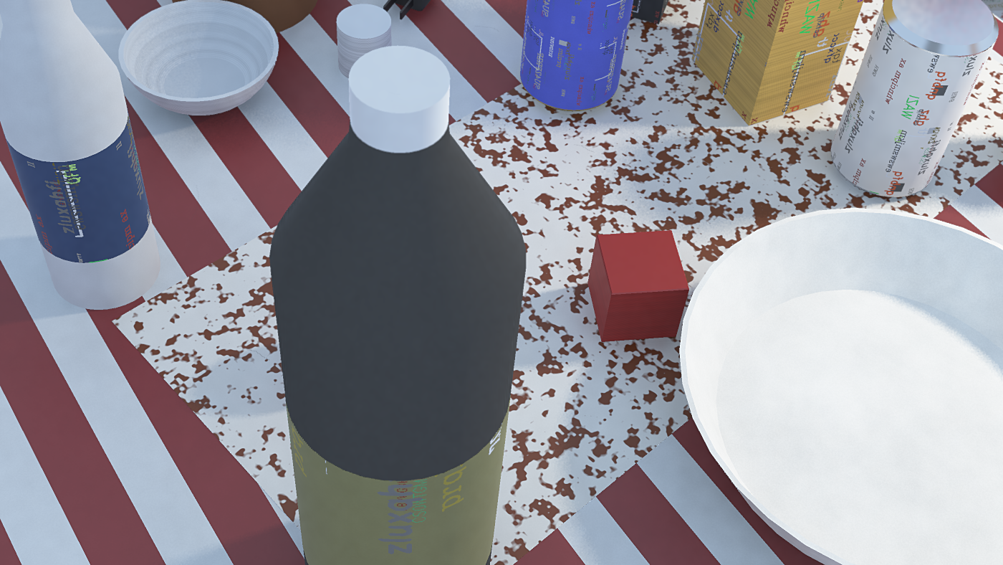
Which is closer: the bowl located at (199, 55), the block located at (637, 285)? The block sits closer.
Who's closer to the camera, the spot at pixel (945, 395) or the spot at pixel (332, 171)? The spot at pixel (332, 171) is the nearer one.
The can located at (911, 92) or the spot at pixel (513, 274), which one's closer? Should be the spot at pixel (513, 274).
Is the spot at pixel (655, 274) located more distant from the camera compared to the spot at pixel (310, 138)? No
